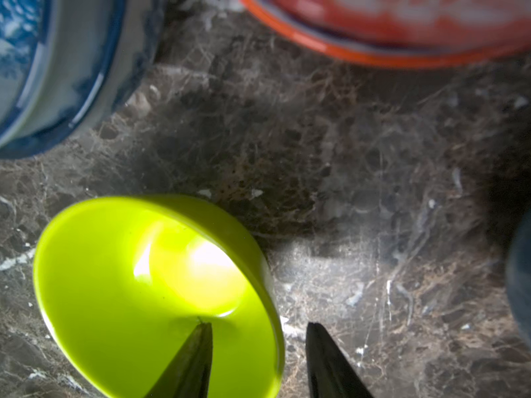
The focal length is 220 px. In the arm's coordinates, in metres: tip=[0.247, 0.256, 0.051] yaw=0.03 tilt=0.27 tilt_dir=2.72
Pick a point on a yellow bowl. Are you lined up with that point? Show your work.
Yellow bowl: at (145, 266)
Going straight down, the gripper lands at: (273, 272)
Offset right in the picture ≈ -0.078 m
Offset up in the picture ≈ -0.001 m
Picture right, in the arm's axes = (cos(yaw), sin(yaw)) = (cos(0.03), sin(0.03)) = (1.000, 0.030)
Picture up, in the arm's axes = (-sin(yaw), cos(yaw)) = (-0.030, 1.000)
Move = offset right × picture right + offset up × picture up = -0.078 × (1.000, 0.030) + (-0.001) × (-0.030, 1.000) = (-0.078, -0.003) m
Target = tip + move = (0.247, 0.256) + (-0.078, -0.003) = (0.169, 0.253) m
Length of the move = √((-0.078)² + (-0.003)²) = 0.078 m
Lined up (within 0.02 m)? 0.078 ≥ 0.02, so no
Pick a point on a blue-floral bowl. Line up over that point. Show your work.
Blue-floral bowl: at (52, 75)
Going straight down, the gripper lands at: (273, 272)
Offset right in the picture ≈ -0.042 m
Offset up in the picture ≈ 0.088 m
Picture right, in the arm's axes = (cos(yaw), sin(yaw)) = (cos(0.03), sin(0.03)) = (1.000, 0.030)
Picture up, in the arm's axes = (-sin(yaw), cos(yaw)) = (-0.030, 1.000)
Move = offset right × picture right + offset up × picture up = -0.042 × (1.000, 0.030) + 0.088 × (-0.030, 1.000) = (-0.045, 0.087) m
Target = tip + move = (0.247, 0.256) + (-0.045, 0.087) = (0.202, 0.343) m
Length of the move = √((-0.045)² + 0.087²) = 0.098 m
Lined up to begin with (within 0.02 m)? 0.098 ≥ 0.02, so no
